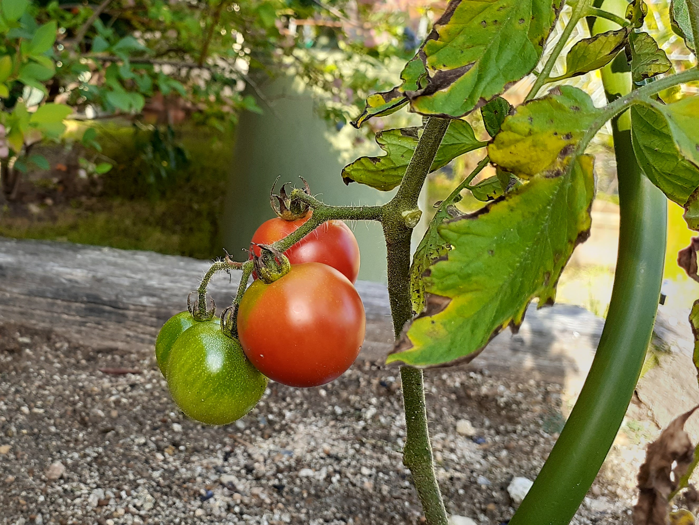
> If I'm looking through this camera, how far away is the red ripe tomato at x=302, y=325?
19.9 cm.
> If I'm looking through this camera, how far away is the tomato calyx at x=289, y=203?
22.6 cm.
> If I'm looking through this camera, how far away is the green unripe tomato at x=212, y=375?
20.8 cm.
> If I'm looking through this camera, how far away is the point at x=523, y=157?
16.0 cm.
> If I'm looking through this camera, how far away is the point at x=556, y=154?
15.8 cm.
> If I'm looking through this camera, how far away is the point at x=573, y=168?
15.7 cm.
